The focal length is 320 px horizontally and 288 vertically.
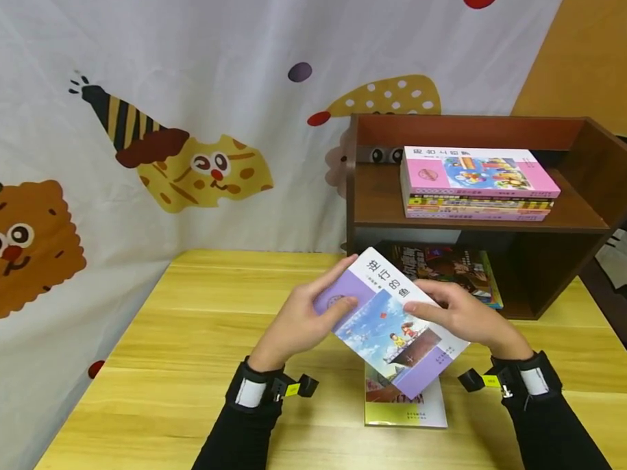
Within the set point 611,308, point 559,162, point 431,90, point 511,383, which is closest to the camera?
point 511,383

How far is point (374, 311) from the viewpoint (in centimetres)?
44.0

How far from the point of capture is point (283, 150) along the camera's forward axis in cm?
60.9

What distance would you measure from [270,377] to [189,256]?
0.52 metres

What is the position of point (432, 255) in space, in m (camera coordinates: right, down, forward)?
(0.269, 0.051, 0.705)

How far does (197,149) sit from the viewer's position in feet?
2.06

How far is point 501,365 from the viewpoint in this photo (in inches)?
15.70

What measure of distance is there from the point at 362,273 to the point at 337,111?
1.040ft

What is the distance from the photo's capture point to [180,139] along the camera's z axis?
0.58 meters

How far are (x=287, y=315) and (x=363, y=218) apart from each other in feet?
0.66

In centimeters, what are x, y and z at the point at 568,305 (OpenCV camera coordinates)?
(57.0, 17.6, 66.6)

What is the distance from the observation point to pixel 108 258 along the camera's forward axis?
69.5cm

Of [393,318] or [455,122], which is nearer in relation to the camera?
[393,318]

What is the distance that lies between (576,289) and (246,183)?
0.79 m

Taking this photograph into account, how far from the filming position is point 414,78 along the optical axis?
493 millimetres

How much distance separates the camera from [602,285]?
0.65 metres

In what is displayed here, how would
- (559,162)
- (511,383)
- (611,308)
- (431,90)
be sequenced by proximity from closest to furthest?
(511,383)
(431,90)
(559,162)
(611,308)

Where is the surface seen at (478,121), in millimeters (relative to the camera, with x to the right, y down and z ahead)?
(290, -222, 535)

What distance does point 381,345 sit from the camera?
44.1 cm

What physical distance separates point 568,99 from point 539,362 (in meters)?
0.46

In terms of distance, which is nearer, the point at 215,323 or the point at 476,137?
the point at 476,137

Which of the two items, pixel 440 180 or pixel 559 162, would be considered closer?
pixel 440 180

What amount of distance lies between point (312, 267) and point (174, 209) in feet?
1.11
